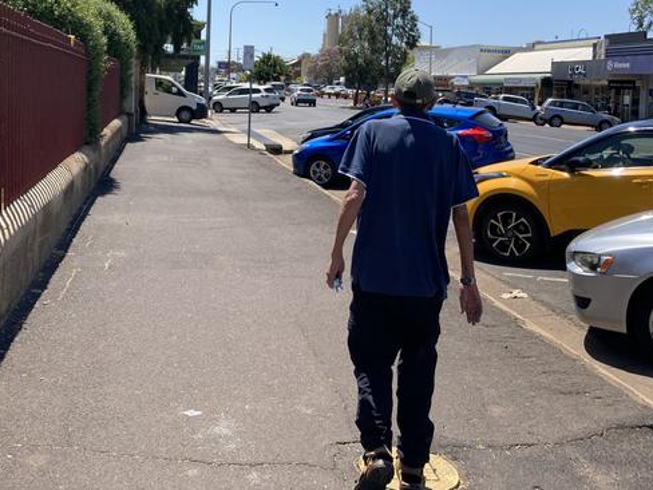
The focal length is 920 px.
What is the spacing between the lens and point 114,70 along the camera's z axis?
66.9 ft

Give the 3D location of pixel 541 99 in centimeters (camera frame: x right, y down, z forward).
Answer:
(1553, -1050, 6709)

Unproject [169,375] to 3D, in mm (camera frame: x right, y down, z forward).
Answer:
(-915, 759, 5342)

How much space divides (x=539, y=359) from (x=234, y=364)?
2032 mm

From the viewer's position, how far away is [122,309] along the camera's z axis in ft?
22.1

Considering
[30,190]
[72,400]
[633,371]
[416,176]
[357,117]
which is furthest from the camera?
[357,117]

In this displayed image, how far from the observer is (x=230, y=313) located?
683 centimetres

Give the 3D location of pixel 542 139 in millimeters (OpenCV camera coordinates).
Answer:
(8538, -4152, 36660)

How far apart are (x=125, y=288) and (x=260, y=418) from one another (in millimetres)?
2965

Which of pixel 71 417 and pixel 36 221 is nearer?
pixel 71 417

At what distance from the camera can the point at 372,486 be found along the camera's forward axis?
3.90 meters

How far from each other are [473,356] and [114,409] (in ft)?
8.16

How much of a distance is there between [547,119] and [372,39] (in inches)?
977

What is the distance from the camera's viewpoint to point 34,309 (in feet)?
21.5

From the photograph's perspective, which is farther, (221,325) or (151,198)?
(151,198)

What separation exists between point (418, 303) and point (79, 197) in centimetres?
819

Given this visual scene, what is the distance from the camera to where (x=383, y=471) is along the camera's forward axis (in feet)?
12.7

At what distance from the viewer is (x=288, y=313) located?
694 cm

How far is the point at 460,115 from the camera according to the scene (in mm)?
16219

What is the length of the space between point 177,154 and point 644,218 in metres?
14.8

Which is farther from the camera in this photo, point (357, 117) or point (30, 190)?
point (357, 117)

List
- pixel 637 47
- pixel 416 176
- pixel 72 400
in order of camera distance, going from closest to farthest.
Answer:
pixel 416 176, pixel 72 400, pixel 637 47

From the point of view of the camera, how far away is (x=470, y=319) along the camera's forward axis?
13.9ft
